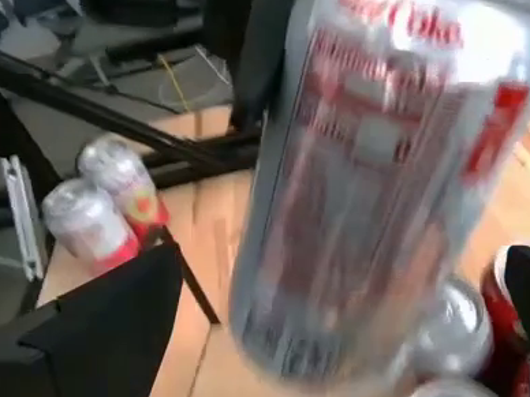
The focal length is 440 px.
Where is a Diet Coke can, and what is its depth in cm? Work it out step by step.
Position in the image: (111, 167)
Endpoints: (92, 143), (163, 224)
Size in pixels = sqrt((163 - 92)^2 + (224 - 143)^2) = 108 px
Physical size: about 12.5 cm
Depth = focal length * physical size / size in pixels = 440 * 12.5 / 108 = 50.9 cm
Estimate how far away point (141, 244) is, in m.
0.54
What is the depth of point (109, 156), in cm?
49.0
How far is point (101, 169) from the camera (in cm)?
47.7
